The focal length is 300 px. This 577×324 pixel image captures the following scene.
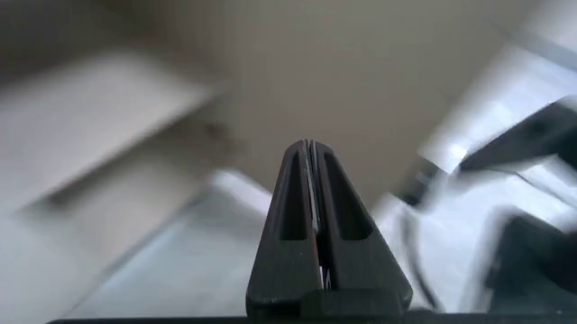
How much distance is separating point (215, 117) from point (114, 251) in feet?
1.118

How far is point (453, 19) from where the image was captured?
33.1 cm

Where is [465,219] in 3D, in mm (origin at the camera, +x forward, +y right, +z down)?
(1023, 624, 190)

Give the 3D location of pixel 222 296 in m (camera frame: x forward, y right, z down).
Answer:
(0.730, -0.164, 0.329)

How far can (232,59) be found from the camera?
1.637ft

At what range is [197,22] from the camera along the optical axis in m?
0.493

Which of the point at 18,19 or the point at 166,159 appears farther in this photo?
the point at 166,159

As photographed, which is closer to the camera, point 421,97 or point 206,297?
point 421,97

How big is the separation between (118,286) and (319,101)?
0.638 meters

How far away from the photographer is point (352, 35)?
1.269 ft

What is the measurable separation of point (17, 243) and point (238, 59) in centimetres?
40.5

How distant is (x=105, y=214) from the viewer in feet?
2.015

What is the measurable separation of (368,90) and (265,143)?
25.0cm

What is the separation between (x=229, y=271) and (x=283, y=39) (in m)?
0.595

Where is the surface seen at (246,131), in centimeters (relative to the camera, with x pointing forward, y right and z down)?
(60.7, -8.6, -6.9)

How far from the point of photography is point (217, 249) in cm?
79.8

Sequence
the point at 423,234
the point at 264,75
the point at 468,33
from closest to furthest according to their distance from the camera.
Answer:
the point at 468,33
the point at 264,75
the point at 423,234

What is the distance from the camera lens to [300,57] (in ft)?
1.440

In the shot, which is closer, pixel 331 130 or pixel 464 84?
pixel 464 84

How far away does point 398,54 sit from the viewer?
381 millimetres

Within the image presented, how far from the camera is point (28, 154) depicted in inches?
15.01

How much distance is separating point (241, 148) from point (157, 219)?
0.242 meters

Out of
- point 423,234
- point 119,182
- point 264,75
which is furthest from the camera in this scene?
point 423,234
